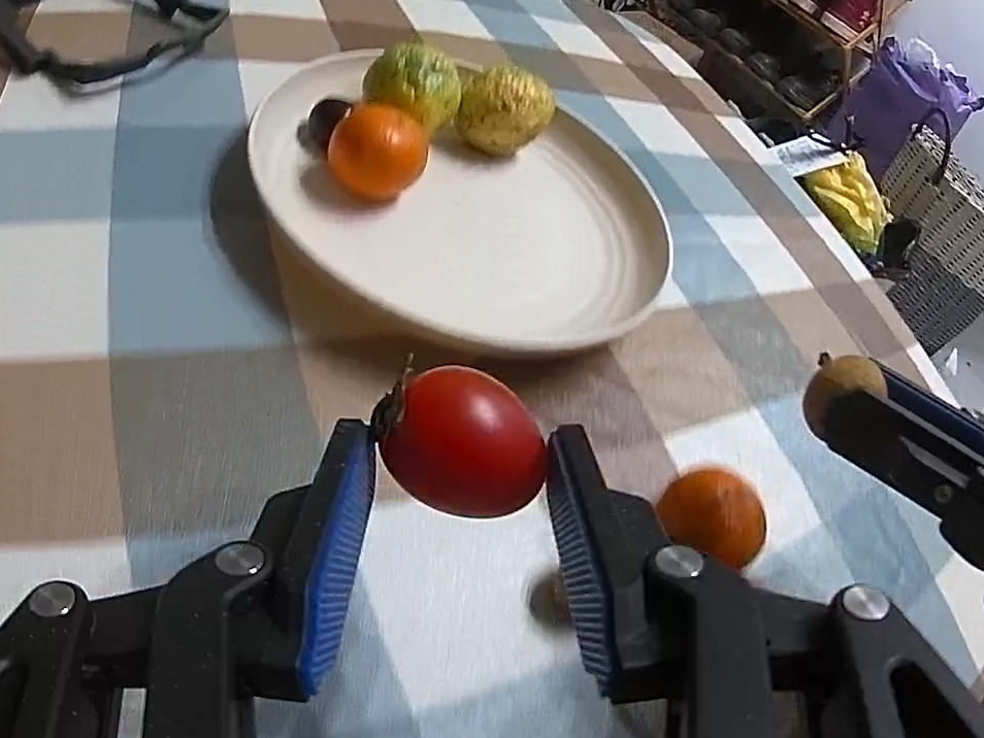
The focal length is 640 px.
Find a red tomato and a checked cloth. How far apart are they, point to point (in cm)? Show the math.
Red tomato: at (464, 441), depth ≈ 11.6 cm
Checked cloth: at (13, 248), depth ≈ 24.0 cm
Gap in the image plane ≈ 21.1 cm
Depth gap = 24.0 - 11.6 = 12.4 cm
Straight-line distance = sqrt(gap in the image plane^2 + depth gap^2) = sqrt(21.1^2 + 12.4^2) = 24.5 cm
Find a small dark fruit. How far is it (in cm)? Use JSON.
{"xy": [328, 122], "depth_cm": 34.2}
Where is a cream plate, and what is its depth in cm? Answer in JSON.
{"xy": [539, 290], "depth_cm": 33.2}
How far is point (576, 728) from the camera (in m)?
0.185
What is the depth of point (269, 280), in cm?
28.3
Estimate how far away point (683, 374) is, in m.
0.332
